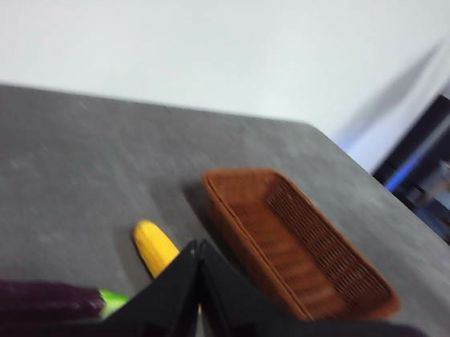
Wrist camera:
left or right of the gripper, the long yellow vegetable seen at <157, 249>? left
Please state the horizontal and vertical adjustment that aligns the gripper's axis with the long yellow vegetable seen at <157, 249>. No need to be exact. 2 in to the left, then 6 in down
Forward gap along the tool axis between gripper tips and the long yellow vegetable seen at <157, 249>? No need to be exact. roughly 11 in
